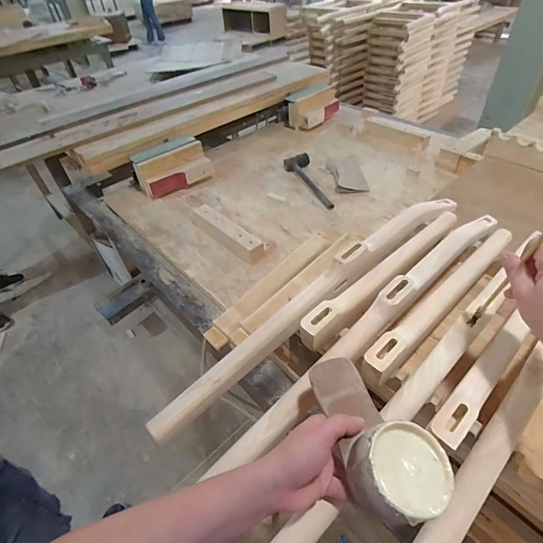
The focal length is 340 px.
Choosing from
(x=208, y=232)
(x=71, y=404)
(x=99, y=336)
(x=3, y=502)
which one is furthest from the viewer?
(x=99, y=336)

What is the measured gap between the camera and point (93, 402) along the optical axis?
1510 mm

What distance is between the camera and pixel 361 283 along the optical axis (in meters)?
0.551

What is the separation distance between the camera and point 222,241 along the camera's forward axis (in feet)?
3.340

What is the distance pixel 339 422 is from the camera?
342mm

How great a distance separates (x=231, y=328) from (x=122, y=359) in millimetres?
1209

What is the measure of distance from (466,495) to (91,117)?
1.643 m

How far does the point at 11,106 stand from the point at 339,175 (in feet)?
5.963

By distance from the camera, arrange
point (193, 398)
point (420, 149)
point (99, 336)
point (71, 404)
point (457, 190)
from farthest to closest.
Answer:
point (99, 336)
point (71, 404)
point (420, 149)
point (457, 190)
point (193, 398)

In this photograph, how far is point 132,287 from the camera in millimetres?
1729

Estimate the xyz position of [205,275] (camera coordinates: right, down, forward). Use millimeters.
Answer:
(-182, 10, 955)

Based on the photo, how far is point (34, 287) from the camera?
2017 mm

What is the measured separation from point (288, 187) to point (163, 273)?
21.18 inches

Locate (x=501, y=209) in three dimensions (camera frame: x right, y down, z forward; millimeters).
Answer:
(550, -149, 822)

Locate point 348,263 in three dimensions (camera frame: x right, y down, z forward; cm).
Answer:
(12.9, -1.3, 57.6)

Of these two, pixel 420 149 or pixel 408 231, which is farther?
pixel 420 149

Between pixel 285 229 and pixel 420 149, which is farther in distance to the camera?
pixel 420 149

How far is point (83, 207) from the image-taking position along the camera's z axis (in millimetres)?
1314

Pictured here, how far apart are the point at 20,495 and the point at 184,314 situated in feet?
1.538

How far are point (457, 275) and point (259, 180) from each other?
887 mm

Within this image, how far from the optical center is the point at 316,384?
0.383m

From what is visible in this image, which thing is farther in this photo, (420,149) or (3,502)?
(420,149)

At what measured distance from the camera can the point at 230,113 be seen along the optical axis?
144.5 centimetres
